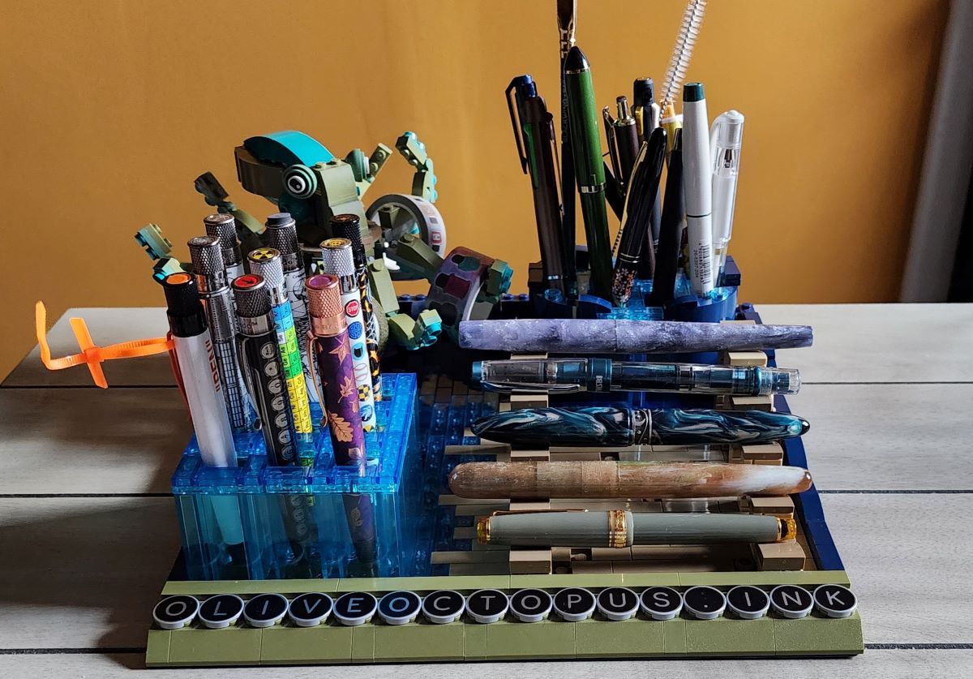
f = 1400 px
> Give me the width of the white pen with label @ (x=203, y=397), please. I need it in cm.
About 1.3 centimetres
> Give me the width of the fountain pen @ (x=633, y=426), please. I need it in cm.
About 1.4 centimetres
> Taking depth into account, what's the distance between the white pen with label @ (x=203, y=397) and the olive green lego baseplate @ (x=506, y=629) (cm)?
About 14.4 centimetres
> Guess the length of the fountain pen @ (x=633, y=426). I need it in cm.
About 14.0 centimetres
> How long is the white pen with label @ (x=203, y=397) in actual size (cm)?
About 11.2 centimetres
